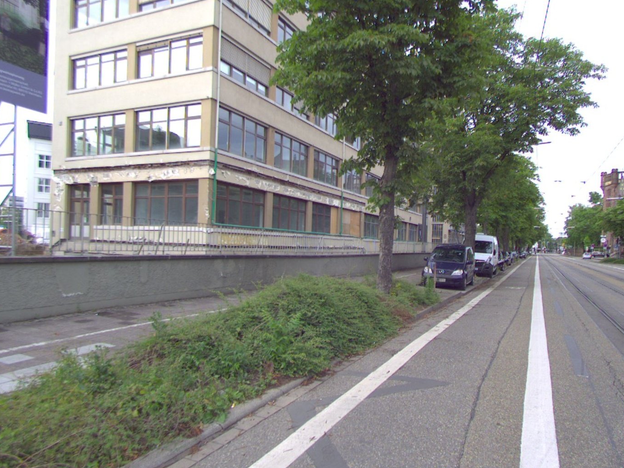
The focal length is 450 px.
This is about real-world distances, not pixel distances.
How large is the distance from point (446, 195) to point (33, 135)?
80.1m

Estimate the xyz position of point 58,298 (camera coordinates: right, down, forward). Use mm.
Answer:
(-4233, 1039, 7772)

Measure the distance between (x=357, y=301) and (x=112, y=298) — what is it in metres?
4.64

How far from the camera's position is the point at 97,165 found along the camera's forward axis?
94.3 feet

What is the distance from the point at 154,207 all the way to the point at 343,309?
24920 millimetres

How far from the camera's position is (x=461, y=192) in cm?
2340

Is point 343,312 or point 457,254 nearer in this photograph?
point 343,312

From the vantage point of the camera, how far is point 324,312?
6.48 m

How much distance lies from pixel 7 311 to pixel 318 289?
4.75m

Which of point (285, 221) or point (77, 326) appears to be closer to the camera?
point (77, 326)

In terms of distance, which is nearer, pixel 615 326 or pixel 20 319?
pixel 20 319

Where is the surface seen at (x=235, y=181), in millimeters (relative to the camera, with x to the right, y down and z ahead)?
(-4443, -2941, 26914)

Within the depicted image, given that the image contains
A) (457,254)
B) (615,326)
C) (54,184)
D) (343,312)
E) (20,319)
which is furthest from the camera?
(54,184)

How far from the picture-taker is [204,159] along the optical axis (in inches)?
980

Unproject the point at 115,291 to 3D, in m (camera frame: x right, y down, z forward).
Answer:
(-3.73, 1.07, 8.81)

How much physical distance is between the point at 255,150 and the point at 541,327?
93.3ft

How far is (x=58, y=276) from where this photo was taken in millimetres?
7784

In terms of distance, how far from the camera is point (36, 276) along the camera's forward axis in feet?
24.5

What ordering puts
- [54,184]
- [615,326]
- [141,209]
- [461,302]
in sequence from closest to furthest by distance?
[615,326] < [461,302] < [141,209] < [54,184]

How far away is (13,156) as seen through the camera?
7.65m

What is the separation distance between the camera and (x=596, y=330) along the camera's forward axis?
317 inches

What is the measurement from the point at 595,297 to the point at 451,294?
485cm

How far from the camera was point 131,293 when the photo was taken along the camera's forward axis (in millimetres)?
9116
